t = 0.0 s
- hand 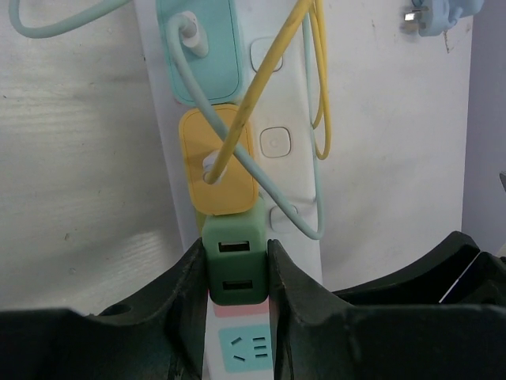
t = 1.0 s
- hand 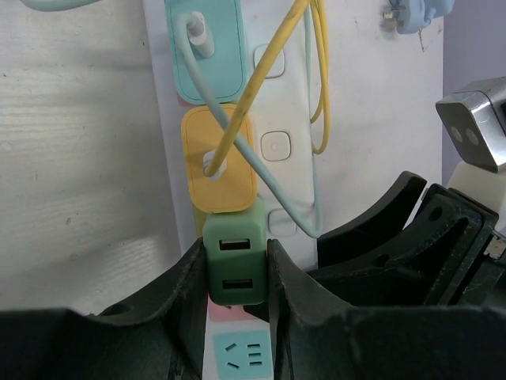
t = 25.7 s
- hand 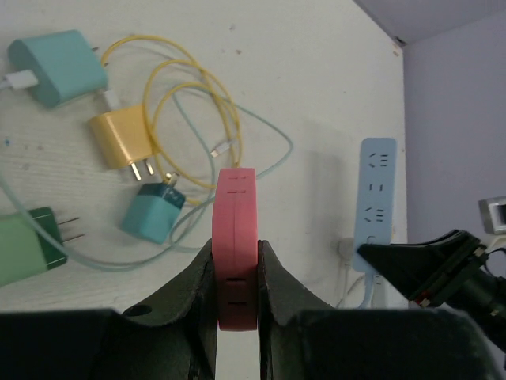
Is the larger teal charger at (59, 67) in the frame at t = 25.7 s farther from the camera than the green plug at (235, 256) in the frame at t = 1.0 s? Yes.
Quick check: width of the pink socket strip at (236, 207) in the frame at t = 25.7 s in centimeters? 1.7 cm.
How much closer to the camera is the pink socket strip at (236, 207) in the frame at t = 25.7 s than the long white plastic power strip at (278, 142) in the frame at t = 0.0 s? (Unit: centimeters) 3.7 cm.
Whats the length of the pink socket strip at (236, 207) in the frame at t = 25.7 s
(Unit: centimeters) 6.9 cm.
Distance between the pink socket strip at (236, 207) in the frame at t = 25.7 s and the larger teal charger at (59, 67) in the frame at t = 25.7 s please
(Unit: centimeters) 16.8 cm.
